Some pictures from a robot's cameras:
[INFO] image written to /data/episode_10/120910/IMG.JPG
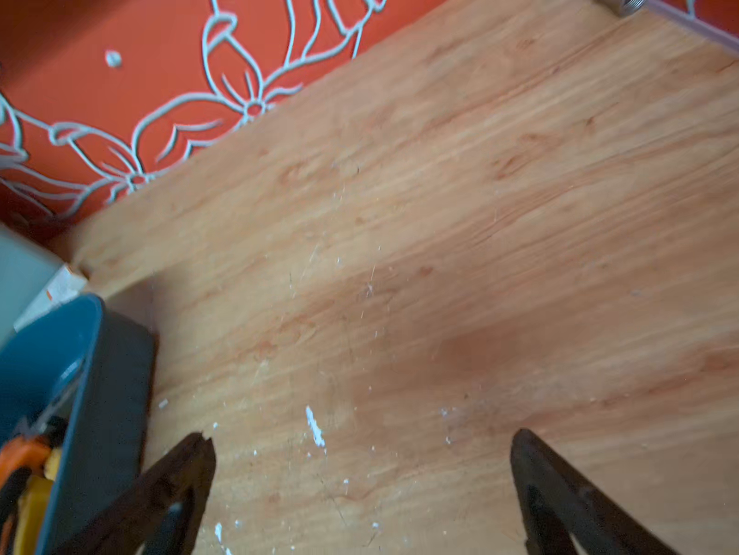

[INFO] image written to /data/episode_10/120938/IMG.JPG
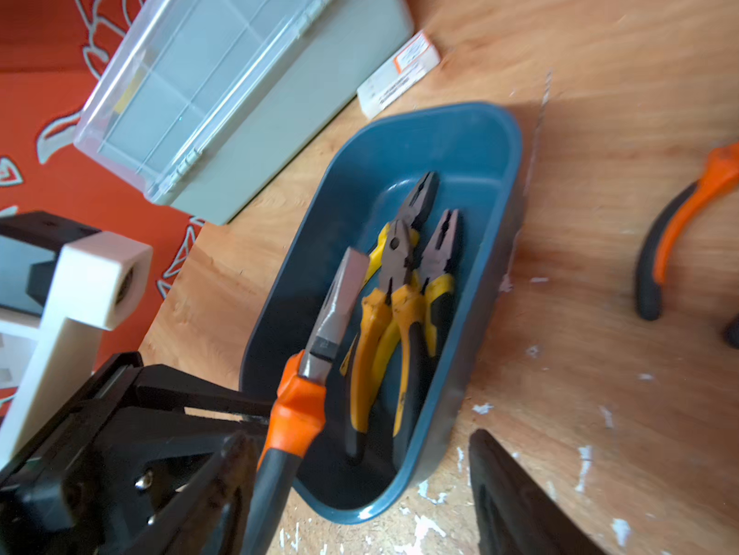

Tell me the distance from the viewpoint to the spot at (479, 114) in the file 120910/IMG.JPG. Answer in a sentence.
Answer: Along the camera's viewing axis, the spot at (479, 114) in the file 120910/IMG.JPG is 30.6 cm out.
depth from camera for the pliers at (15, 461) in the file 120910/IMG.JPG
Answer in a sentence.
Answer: The pliers at (15, 461) in the file 120910/IMG.JPG sits 24.5 cm from the camera.
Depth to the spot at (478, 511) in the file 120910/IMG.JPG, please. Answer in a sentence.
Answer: The range from the camera to the spot at (478, 511) in the file 120910/IMG.JPG is 17.3 cm.
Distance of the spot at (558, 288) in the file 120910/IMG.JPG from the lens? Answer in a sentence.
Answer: The distance from the camera to the spot at (558, 288) in the file 120910/IMG.JPG is 21.1 cm.
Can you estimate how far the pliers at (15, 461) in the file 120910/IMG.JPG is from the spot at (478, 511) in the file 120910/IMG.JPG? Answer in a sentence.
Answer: In the real scene, the spot at (478, 511) in the file 120910/IMG.JPG and the pliers at (15, 461) in the file 120910/IMG.JPG are separated by 35.5 cm, point to point.
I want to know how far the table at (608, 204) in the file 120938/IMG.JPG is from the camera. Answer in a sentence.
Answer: Looking through the camera, the table at (608, 204) in the file 120938/IMG.JPG is about 19.5 cm away.
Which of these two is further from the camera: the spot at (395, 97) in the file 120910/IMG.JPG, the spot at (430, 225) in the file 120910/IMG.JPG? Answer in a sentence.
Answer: From the camera's viewpoint, the farther of the spot at (395, 97) in the file 120910/IMG.JPG and the spot at (430, 225) in the file 120910/IMG.JPG is the spot at (395, 97) in the file 120910/IMG.JPG.
